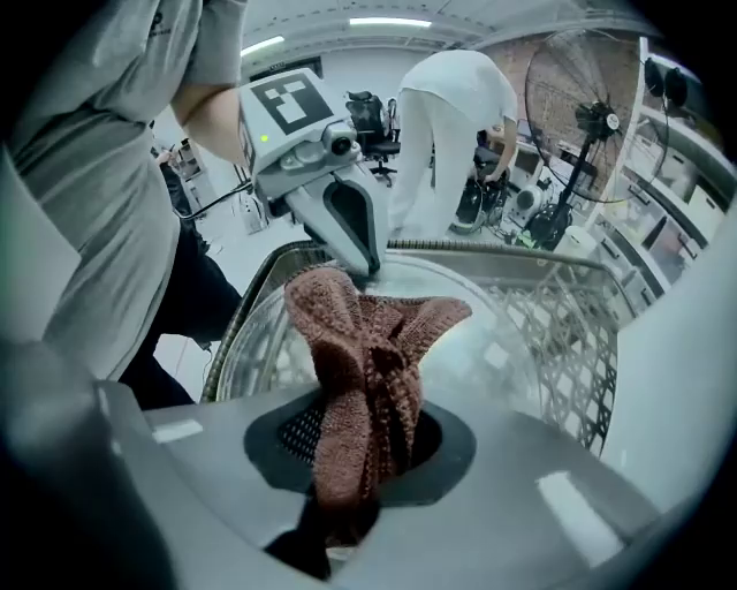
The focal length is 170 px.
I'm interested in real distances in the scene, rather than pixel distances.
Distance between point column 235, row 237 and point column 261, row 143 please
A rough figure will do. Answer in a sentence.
The estimated distance from point column 261, row 143 to point column 235, row 237 is 6 feet.

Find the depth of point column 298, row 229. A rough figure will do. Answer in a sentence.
Measured from the camera, point column 298, row 229 is 5 feet away.

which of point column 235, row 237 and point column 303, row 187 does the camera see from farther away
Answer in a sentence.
Between point column 235, row 237 and point column 303, row 187, the object deeper in the scene is point column 235, row 237.

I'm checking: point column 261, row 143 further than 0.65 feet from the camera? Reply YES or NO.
NO

